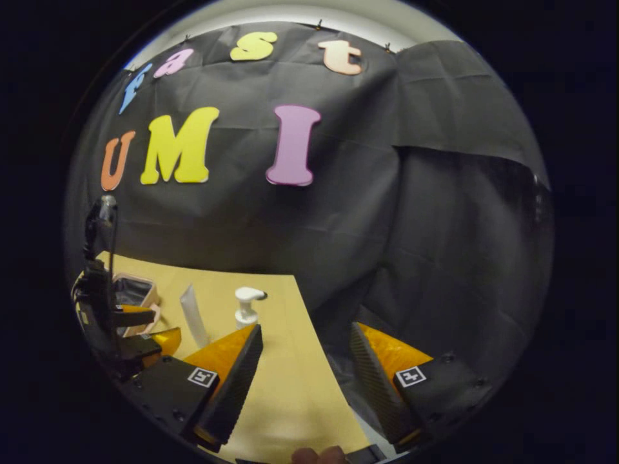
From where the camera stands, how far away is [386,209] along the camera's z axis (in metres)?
0.899

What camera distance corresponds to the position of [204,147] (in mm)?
682

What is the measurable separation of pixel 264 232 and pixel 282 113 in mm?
546

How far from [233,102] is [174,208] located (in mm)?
533

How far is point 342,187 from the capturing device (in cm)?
84.2

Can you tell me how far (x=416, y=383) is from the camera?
5.4cm

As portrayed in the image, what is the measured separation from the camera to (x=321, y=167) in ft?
2.628

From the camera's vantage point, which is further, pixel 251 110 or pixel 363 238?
pixel 363 238

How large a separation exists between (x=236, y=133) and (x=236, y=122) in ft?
0.189

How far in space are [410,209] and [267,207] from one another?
572mm

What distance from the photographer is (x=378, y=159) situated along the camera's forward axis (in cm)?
84.3

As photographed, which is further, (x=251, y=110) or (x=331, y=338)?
(x=331, y=338)

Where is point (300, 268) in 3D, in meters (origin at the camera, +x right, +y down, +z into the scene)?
(-0.039, 0.176, 0.901)

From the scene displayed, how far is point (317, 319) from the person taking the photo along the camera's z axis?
3.294ft

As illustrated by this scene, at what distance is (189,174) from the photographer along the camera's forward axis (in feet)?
2.293

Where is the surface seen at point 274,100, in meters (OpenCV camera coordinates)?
(-0.131, -0.595, 0.677)

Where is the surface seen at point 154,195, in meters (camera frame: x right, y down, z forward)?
(-0.619, -0.186, 0.676)

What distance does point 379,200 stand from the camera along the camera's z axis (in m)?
0.869

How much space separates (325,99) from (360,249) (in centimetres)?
75.7

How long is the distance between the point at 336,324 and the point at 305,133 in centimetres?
104.3

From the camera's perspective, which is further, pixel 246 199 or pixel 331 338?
pixel 331 338
